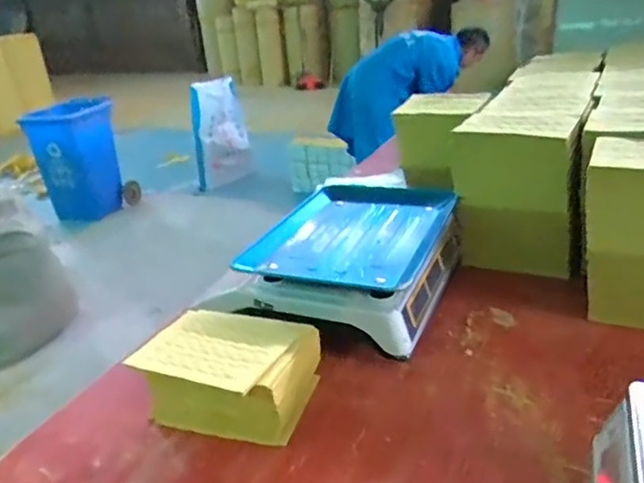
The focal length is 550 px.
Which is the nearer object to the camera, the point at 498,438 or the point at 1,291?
the point at 498,438

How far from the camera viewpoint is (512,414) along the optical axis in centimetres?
58.1

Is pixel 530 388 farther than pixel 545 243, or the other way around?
pixel 545 243

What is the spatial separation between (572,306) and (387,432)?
1.294 feet

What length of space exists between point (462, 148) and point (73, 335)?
1912mm

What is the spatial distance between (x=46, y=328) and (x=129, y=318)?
1.070ft

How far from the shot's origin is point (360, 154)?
2.880 metres

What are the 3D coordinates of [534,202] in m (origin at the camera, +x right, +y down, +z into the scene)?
(0.367, -0.068, 0.954)

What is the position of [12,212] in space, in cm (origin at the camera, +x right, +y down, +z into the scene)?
(-112.8, -10.6, 200.5)

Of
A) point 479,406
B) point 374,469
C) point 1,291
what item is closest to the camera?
point 374,469

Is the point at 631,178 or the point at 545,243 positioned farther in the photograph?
the point at 545,243

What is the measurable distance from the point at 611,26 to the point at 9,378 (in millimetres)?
2501

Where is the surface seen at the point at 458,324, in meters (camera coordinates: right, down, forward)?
(0.181, 0.110, 0.728)

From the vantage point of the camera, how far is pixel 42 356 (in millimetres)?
2181

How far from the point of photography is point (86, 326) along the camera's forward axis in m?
2.261

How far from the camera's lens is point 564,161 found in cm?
81.8

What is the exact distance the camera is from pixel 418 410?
59.7cm

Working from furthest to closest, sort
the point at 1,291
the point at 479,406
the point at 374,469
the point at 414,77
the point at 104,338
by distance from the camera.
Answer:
the point at 414,77
the point at 104,338
the point at 1,291
the point at 479,406
the point at 374,469

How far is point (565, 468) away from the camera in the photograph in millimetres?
513

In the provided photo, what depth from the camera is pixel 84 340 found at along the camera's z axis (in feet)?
7.371

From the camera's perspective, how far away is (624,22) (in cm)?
176.2

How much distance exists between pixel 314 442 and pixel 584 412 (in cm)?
28.2

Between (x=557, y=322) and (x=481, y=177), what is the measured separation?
296 mm
